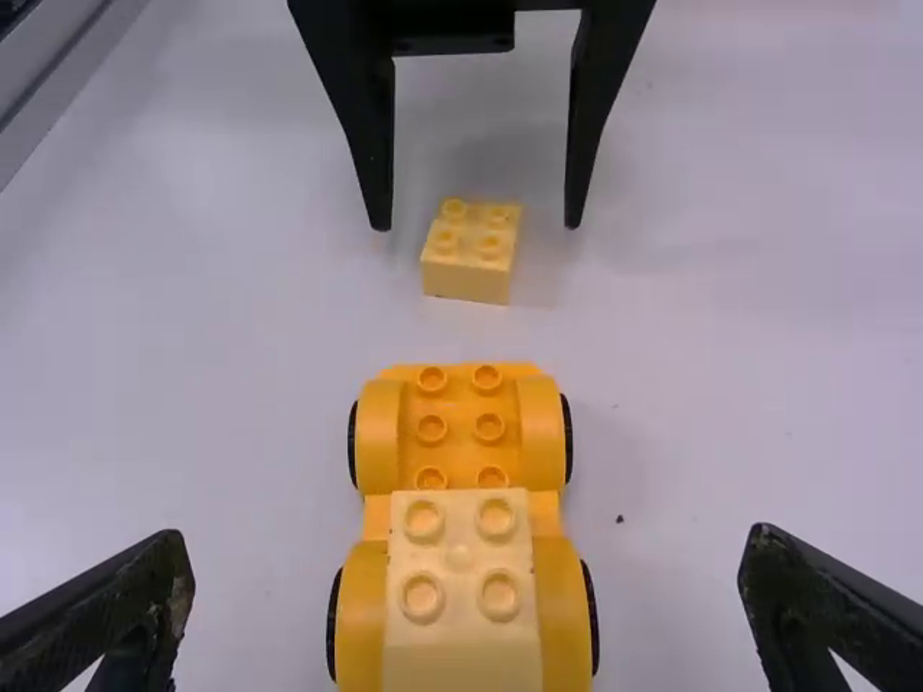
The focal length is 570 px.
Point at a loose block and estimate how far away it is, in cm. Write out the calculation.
Location: (472, 253)
Edge pixels: (462, 298), (475, 201)
Span in the image = √((475 − 462)² + (298 − 201)²) = 98 px
Real span ≈ 3.7 cm
Depth = focal length × real span ÷ span in the image = 570 × 3.7 ÷ 98 = 21.5 cm
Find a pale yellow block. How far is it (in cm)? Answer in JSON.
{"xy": [462, 577], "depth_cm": 11.8}
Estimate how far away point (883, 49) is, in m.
0.31
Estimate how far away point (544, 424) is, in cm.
14.7
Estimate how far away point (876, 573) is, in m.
0.15
